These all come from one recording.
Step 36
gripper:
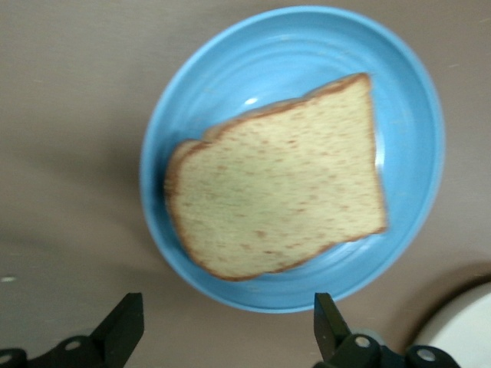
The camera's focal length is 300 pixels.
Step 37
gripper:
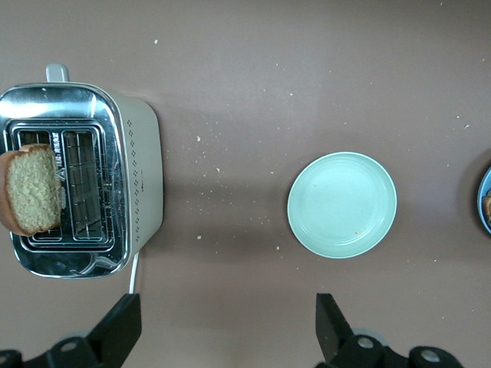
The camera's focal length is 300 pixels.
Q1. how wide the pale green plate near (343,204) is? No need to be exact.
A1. Side to side, the width of the pale green plate near (343,204) is about 200 mm.

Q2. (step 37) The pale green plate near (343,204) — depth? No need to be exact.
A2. The image puts the pale green plate near (343,204) at a depth of 550 mm.

